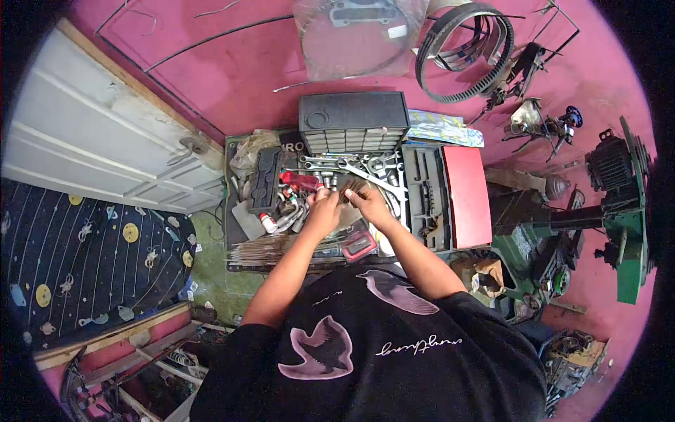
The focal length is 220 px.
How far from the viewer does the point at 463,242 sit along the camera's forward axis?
674 mm

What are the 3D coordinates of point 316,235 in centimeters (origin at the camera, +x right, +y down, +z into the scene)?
(-3.6, 5.5, 51.2)

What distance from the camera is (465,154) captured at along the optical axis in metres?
0.675

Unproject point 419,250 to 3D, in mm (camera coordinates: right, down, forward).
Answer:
(188, 82, 436)

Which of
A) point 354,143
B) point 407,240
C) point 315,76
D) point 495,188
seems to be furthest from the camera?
point 495,188

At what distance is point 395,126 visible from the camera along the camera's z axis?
1.746 ft

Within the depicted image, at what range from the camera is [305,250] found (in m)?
0.494

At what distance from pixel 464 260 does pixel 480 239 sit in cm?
72.1

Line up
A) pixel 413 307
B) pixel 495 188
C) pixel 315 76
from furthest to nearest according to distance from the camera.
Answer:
pixel 495 188
pixel 315 76
pixel 413 307

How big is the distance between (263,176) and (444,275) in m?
0.577

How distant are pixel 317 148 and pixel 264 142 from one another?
7.48 inches

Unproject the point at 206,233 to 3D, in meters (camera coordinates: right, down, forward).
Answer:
(-0.967, 0.169, 1.470)

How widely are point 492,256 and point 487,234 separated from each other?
0.921 metres

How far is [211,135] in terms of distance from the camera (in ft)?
2.252

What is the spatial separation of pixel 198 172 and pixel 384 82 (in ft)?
2.983

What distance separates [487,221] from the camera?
661 millimetres

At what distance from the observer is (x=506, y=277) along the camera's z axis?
102.1 cm

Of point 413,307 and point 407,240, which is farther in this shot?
point 407,240

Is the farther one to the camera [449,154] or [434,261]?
[449,154]

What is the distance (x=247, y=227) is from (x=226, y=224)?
0.099 metres

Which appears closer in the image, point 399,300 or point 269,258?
point 399,300

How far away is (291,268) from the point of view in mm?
465

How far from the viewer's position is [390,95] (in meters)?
0.519
